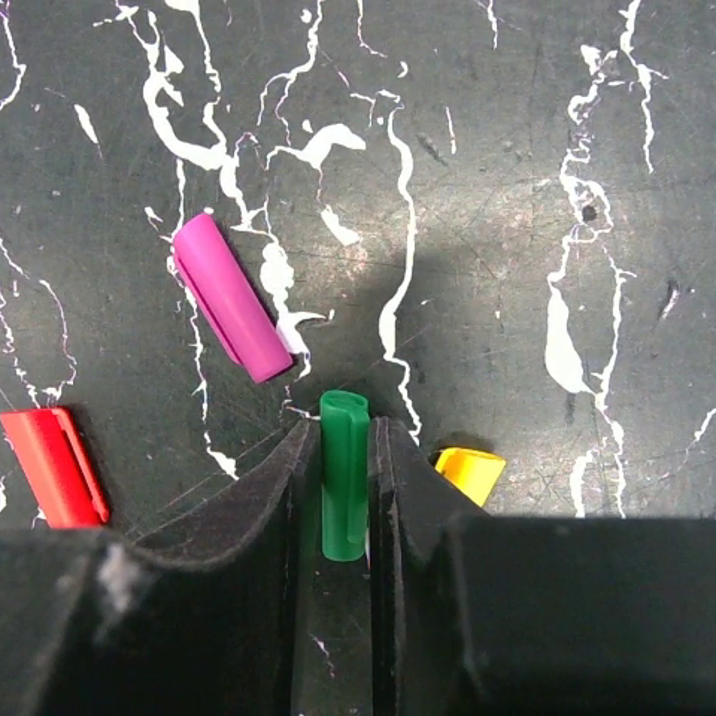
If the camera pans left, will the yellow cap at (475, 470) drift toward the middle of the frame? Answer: No
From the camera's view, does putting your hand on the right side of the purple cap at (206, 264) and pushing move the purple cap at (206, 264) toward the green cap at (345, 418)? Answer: No
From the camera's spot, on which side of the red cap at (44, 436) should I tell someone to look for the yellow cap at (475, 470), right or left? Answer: Right
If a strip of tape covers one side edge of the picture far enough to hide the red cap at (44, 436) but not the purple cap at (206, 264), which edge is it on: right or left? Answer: Left
